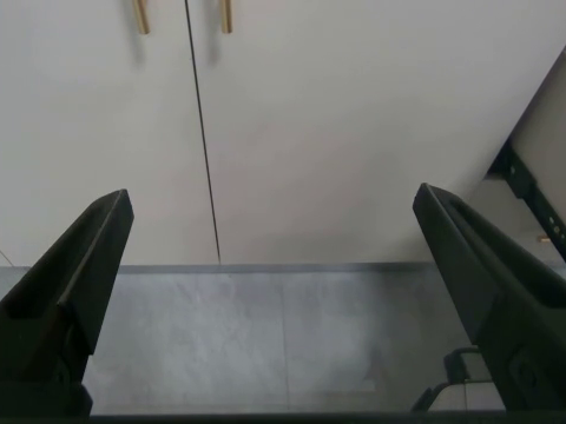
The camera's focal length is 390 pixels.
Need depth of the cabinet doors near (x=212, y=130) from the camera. 0.468 m
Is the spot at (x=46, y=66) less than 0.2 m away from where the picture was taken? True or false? False
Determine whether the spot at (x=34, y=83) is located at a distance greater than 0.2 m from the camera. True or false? True
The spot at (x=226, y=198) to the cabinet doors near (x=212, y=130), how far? 0.131 m
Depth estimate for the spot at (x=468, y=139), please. 0.517 m
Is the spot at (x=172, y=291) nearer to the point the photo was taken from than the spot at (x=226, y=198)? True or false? False
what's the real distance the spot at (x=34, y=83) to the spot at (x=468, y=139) 0.533 m
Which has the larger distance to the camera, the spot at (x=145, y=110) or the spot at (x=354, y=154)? The spot at (x=354, y=154)
